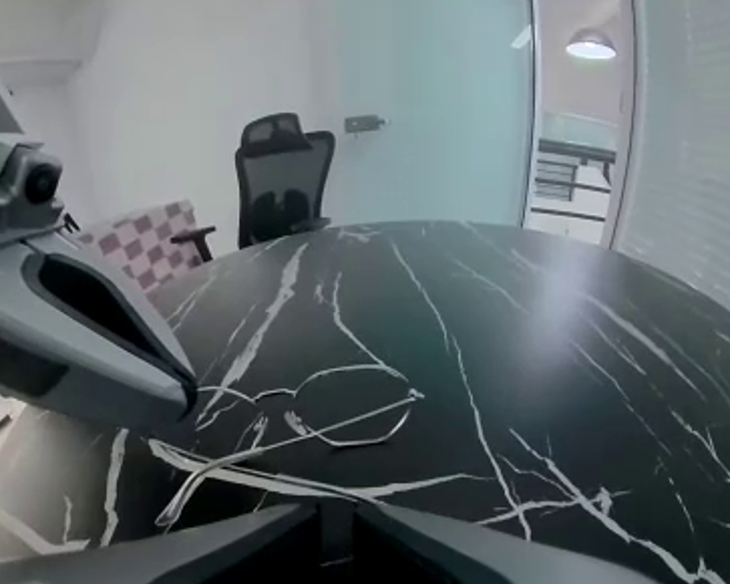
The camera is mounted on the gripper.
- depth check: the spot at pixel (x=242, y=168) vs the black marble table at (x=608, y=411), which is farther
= spot at pixel (x=242, y=168)
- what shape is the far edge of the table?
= It's a smooth outward curve.
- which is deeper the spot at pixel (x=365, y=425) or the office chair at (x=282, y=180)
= office chair at (x=282, y=180)
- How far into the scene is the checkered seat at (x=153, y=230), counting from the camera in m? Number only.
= 1.14
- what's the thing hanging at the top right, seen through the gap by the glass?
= a dome-shaped pendant lamp
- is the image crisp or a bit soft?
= a bit soft, low detail
